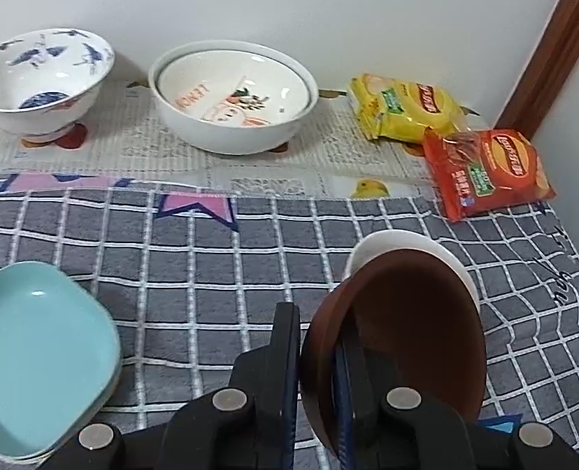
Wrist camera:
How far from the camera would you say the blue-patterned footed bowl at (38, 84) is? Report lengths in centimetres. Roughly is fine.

46 cm

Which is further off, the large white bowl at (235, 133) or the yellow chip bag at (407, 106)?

the yellow chip bag

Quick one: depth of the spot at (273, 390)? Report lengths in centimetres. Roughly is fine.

8 cm

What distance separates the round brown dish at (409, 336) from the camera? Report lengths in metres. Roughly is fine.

0.14 m

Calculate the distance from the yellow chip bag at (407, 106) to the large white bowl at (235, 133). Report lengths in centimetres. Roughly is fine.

26 cm

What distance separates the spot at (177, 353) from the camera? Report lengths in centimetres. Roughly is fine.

32 cm

